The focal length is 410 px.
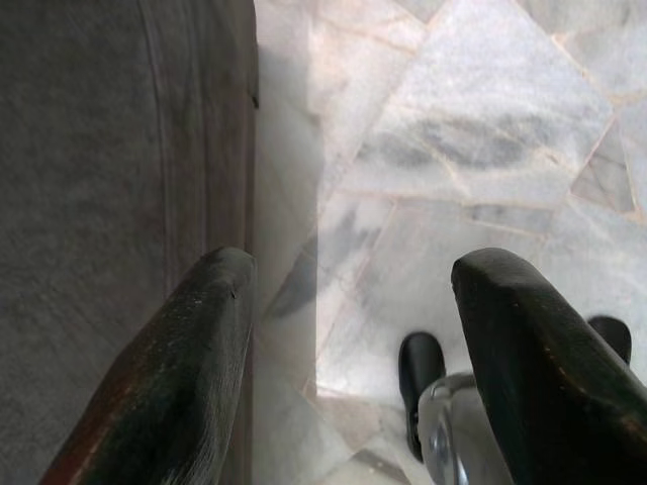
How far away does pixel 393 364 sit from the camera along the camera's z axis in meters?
0.66

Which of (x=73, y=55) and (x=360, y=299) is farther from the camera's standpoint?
(x=360, y=299)

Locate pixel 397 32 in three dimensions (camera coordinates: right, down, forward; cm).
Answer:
(11.8, -35.2, 68.7)

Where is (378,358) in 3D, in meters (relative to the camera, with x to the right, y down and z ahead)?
(0.082, 0.186, 0.659)

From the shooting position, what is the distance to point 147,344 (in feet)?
0.21

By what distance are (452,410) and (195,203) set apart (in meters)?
0.27

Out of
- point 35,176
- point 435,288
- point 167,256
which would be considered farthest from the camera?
point 435,288

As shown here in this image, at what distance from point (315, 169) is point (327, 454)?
0.47 m

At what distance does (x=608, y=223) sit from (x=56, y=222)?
0.70 metres

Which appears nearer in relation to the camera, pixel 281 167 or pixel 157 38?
pixel 157 38

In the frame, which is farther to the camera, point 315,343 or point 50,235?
point 315,343

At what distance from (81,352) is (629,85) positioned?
800mm

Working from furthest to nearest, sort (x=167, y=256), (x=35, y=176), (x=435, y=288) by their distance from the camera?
(x=435, y=288) → (x=167, y=256) → (x=35, y=176)

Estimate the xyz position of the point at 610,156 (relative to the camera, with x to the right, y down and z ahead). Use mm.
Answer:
(437, -134, 634)

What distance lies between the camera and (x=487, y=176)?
2.140 feet

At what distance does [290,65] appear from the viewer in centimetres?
70.7

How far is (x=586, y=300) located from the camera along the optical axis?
620 millimetres

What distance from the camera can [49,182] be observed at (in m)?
0.28

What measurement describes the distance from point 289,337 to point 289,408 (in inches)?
4.57

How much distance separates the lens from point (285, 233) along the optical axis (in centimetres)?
68.8

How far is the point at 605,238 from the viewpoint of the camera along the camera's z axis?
2.045 feet

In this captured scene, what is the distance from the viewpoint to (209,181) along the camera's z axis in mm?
367

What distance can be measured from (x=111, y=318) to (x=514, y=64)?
678 millimetres
